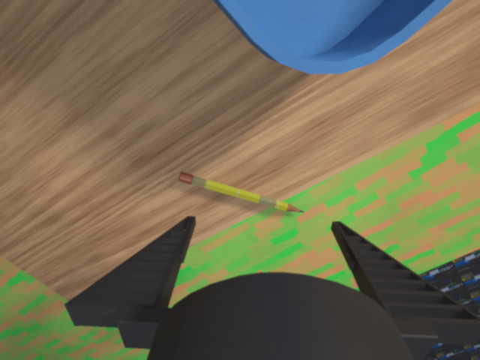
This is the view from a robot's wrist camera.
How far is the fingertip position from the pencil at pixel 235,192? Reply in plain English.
The fingertips are 0.071 m from the pencil at pixel 235,192.
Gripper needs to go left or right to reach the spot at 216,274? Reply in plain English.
Hmm, left.
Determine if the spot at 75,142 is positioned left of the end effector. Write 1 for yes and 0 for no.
1
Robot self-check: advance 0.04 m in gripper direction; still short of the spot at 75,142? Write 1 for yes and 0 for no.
1
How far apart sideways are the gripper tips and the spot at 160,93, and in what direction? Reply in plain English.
Roughly 0.072 m left.
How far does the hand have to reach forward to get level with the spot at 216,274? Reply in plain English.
Approximately 0.077 m.
